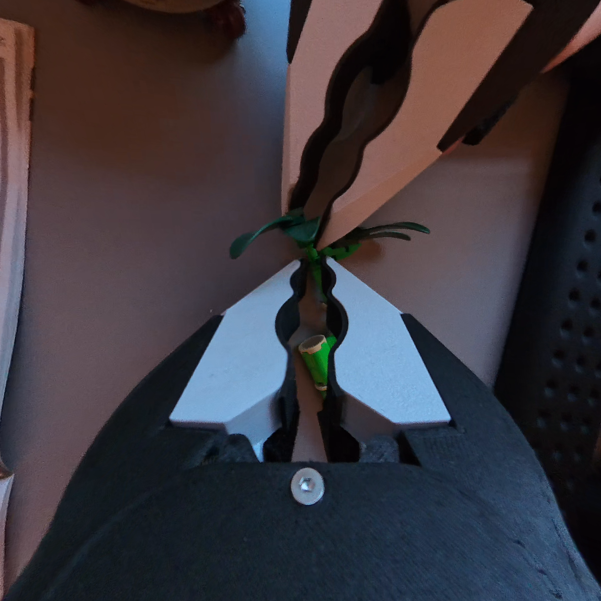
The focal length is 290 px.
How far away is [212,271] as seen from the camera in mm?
150

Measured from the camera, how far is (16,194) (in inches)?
4.98

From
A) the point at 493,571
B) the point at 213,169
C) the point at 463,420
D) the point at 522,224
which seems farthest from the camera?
the point at 522,224

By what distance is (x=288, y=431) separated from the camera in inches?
6.70

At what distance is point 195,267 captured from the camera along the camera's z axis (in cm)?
14.8

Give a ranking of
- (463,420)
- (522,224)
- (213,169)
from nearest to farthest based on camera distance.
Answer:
(463,420) → (213,169) → (522,224)

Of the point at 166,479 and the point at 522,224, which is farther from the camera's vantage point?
the point at 522,224

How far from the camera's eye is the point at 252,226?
0.15 metres

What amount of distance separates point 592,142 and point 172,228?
27.9 centimetres

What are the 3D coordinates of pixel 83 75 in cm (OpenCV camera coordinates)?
(-9.5, -10.0, 12.7)

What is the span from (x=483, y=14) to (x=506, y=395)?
0.22 metres

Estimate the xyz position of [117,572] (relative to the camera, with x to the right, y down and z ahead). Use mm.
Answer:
(-26, 39, 45)

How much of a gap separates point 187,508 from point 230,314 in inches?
2.23

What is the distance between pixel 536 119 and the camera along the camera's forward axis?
0.624 feet

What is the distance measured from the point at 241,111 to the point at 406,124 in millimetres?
91

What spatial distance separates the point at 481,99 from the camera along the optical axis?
0.08 metres

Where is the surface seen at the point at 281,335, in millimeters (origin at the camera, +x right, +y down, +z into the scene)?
(-6, 11, 97)

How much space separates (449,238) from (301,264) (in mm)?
118

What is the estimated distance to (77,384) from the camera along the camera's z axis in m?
0.14

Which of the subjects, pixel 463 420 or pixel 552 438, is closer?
pixel 463 420

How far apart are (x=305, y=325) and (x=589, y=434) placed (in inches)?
9.32

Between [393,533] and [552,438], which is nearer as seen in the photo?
[393,533]

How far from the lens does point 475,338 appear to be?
199mm
